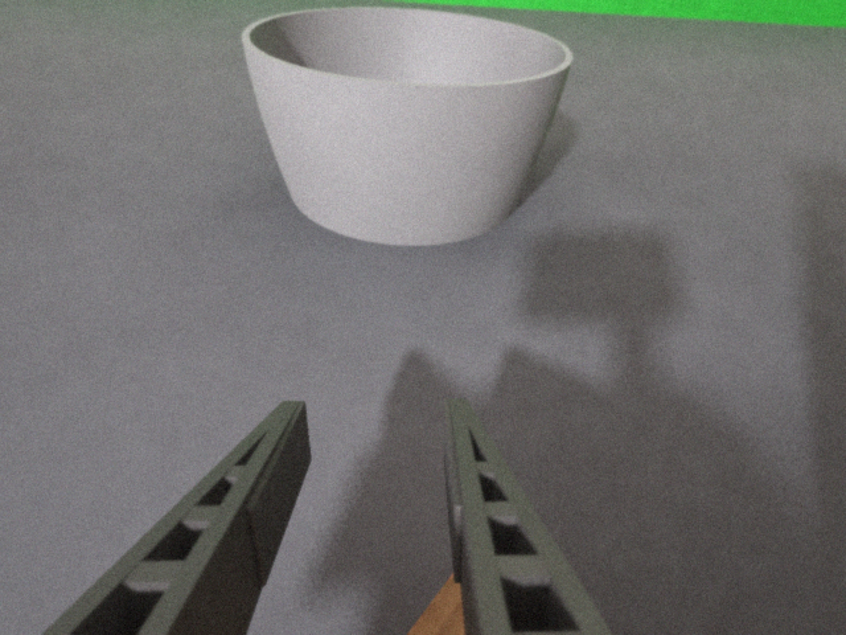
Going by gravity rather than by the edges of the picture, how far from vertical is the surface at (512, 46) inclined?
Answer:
3 deg.
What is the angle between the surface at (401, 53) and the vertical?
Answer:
6 deg.
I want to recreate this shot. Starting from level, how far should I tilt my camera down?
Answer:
43 deg.
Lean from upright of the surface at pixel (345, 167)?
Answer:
8 deg.
